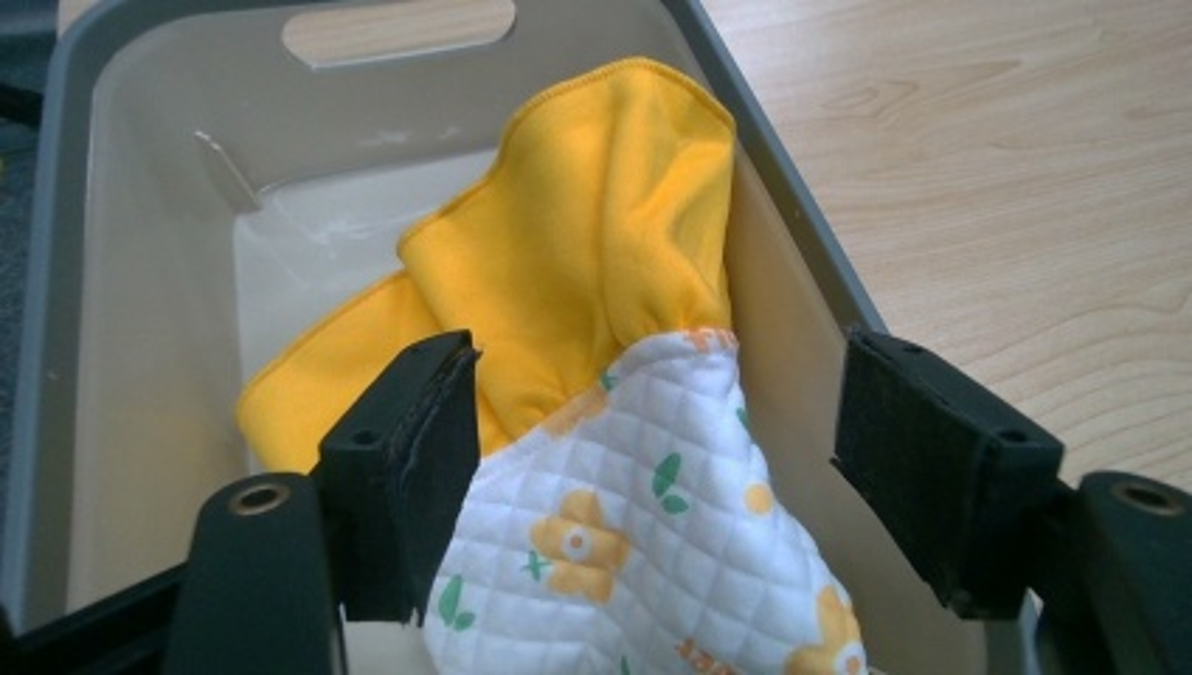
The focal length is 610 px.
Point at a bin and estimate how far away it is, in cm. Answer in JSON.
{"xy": [243, 170], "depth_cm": 24.3}
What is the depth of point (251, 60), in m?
0.214
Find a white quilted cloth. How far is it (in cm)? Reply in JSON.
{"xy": [633, 566], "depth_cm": 15.8}
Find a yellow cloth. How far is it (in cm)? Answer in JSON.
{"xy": [563, 260], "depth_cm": 16.5}
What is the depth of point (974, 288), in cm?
27.2
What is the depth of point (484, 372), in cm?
18.1
